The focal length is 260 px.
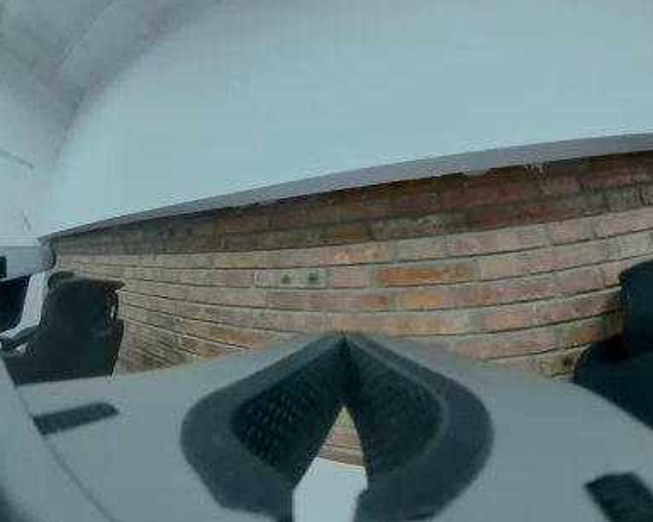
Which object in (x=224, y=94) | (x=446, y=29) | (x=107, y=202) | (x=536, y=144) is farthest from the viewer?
(x=107, y=202)

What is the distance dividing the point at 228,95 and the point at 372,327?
2.928ft

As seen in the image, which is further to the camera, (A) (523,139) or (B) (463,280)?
(B) (463,280)

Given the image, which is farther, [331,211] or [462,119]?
[331,211]

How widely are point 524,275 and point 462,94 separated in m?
0.444

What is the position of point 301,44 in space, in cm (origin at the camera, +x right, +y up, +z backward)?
(-9.8, 71.9, -66.6)

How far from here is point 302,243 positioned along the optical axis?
727 millimetres

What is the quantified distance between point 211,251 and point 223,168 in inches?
12.10

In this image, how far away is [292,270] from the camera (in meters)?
0.731

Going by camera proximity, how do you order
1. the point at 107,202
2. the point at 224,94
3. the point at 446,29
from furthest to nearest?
the point at 107,202
the point at 224,94
the point at 446,29

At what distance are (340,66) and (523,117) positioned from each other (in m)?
0.507

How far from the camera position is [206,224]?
0.898m

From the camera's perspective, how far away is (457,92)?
45.7cm

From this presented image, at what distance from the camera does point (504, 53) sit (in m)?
0.409

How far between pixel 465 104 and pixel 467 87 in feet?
0.172

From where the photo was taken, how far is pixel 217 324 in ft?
2.680

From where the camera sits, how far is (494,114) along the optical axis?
422 mm

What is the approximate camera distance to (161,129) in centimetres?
91.8

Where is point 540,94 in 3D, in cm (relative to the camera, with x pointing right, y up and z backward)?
(48.0, 34.8, -37.8)

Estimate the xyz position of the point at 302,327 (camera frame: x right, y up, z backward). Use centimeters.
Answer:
(-6.4, -18.1, -69.8)

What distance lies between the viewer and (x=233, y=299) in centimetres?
80.3

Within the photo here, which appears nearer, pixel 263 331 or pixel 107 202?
pixel 263 331

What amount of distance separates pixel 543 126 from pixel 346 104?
1.540 feet
